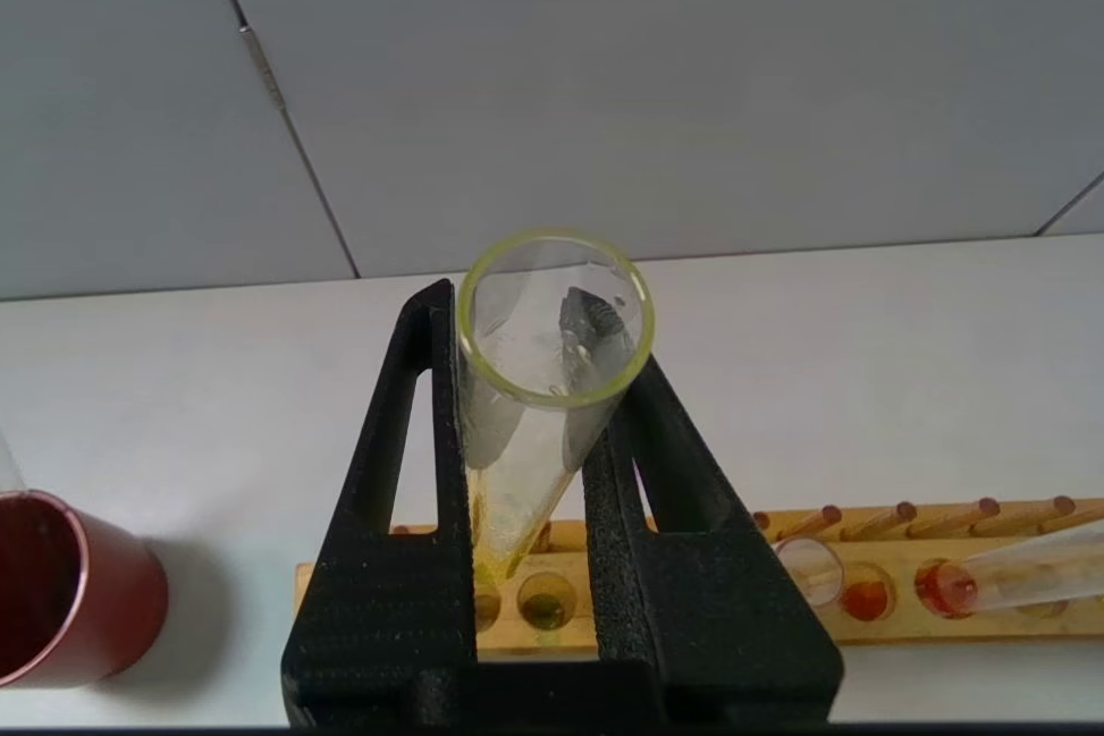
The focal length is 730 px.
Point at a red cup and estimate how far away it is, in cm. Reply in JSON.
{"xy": [38, 586], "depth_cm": 37.1}
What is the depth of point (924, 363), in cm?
40.4
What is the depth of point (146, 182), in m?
0.374
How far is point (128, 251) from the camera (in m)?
0.434
